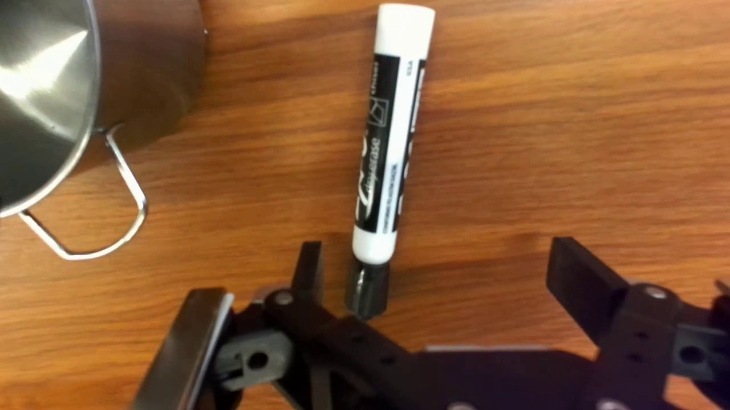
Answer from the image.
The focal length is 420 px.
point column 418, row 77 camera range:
14.4 centimeters
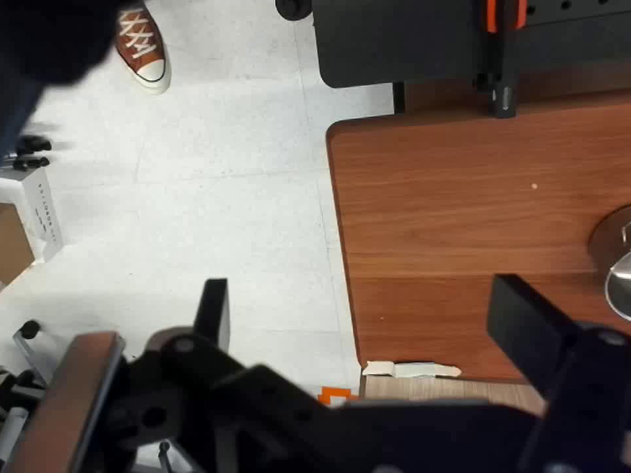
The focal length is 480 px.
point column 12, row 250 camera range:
153.6 centimeters
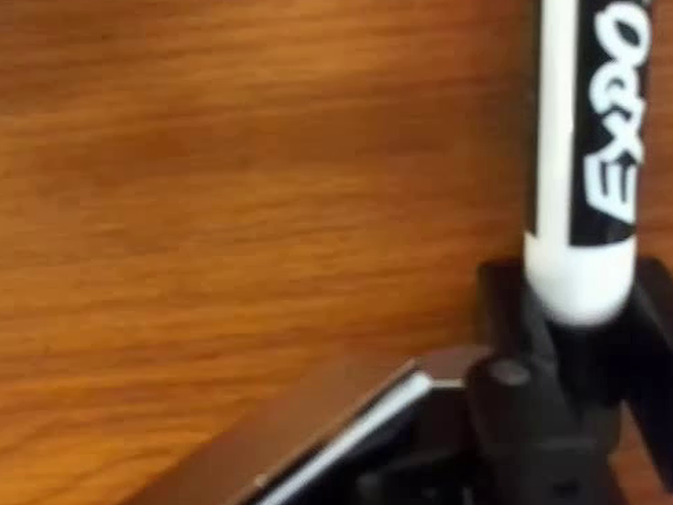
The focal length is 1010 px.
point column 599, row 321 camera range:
14.9 centimeters
